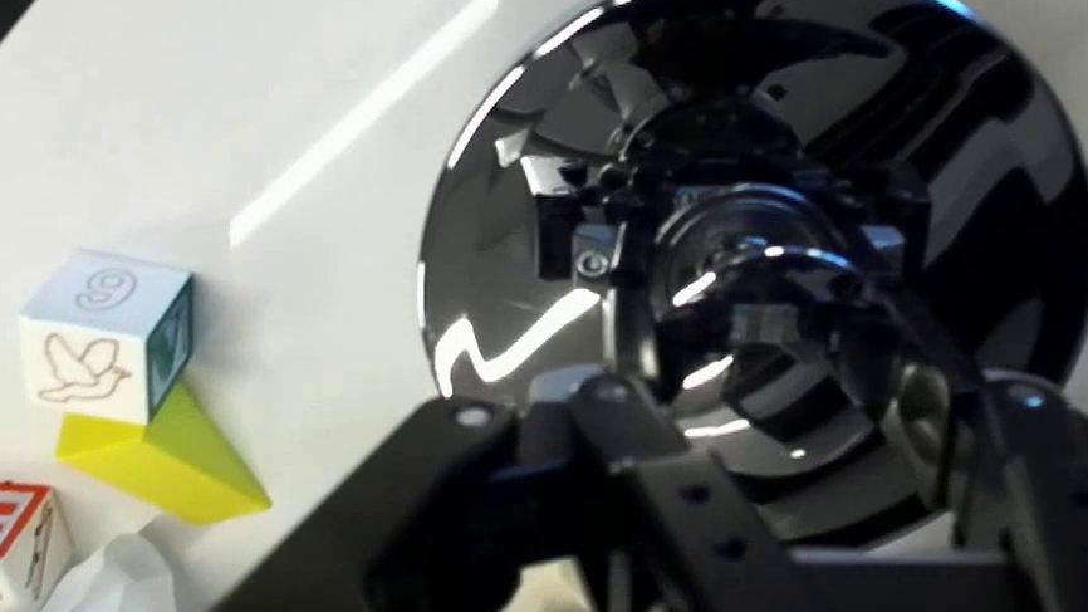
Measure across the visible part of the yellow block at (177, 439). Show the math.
Actual size ≈ 3.6 cm
Endpoints: (147, 503), (197, 399)
Size in the image = sqrt((197 - 147)^2 + (503 - 399)^2) = 115 px
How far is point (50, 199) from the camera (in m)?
0.235
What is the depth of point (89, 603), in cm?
26.7
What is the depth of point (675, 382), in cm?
15.0
